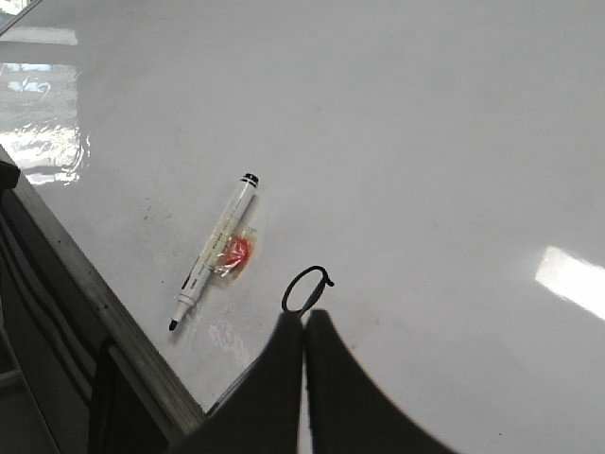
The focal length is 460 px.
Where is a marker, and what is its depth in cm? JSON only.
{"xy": [202, 270], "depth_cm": 38.3}
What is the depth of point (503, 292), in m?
0.29
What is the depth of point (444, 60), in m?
0.41
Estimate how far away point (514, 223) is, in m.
0.31
